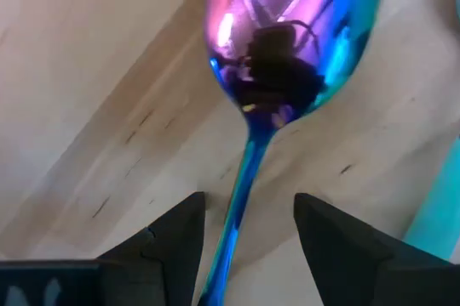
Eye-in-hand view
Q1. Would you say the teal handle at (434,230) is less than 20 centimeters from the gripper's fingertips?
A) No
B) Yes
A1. B

